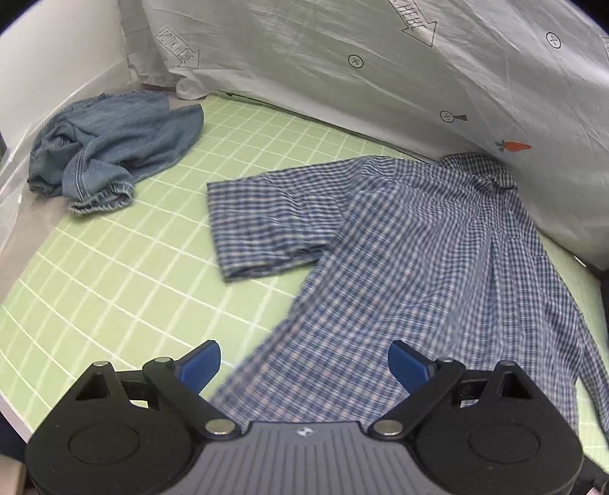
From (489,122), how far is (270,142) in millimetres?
400

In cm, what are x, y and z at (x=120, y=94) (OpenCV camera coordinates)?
(-44.7, -43.3, 47.5)

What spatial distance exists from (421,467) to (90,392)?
3.84 inches

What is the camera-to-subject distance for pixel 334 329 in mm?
272

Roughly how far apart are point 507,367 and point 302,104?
0.574 meters

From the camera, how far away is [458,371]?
82 mm

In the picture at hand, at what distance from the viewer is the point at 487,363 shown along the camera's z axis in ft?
0.883

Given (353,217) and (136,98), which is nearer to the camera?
(353,217)

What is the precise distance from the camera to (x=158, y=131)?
0.385m

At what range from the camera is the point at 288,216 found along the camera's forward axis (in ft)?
1.096

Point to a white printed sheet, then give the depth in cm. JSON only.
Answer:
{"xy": [381, 57], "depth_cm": 36.8}

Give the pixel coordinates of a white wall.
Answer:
[57, 65]

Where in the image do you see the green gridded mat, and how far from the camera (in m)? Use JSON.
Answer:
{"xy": [114, 289], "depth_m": 0.259}

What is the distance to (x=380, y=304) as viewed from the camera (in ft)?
0.963

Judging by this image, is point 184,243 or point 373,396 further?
point 184,243

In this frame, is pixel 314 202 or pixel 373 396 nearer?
pixel 373 396

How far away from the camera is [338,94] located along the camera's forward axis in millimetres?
467

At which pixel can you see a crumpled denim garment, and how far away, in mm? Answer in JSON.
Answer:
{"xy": [110, 149], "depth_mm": 335}

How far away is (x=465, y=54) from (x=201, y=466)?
0.528 meters

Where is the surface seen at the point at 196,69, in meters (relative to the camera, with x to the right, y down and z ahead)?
(-0.245, -0.461, 0.488)

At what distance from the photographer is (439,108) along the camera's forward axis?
402 mm
